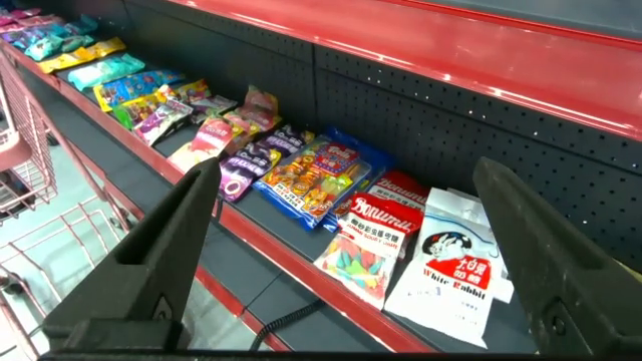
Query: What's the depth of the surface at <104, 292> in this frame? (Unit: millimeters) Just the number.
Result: 71
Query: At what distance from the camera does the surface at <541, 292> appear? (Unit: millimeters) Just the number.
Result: 87
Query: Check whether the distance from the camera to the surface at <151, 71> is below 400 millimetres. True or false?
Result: False.
